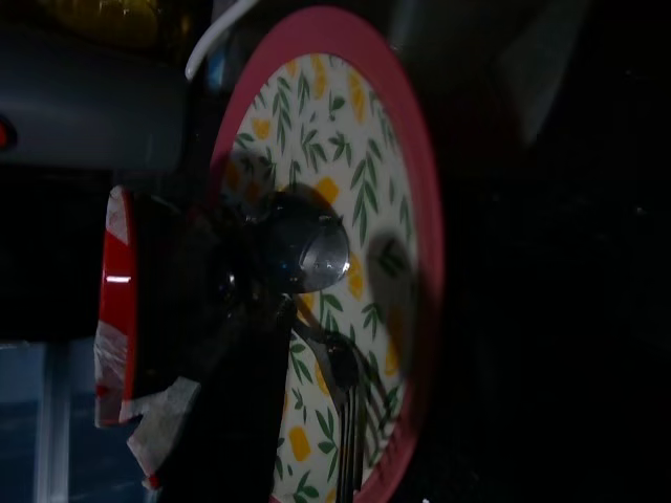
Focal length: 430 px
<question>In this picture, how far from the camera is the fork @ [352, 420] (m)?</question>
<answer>0.124m</answer>
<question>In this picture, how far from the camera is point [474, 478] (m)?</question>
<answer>0.085m</answer>
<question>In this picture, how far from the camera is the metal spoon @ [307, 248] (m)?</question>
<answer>0.156m</answer>
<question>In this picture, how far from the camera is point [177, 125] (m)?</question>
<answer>0.411m</answer>
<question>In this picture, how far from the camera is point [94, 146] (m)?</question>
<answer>0.392m</answer>
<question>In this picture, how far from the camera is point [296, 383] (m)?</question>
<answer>0.189m</answer>
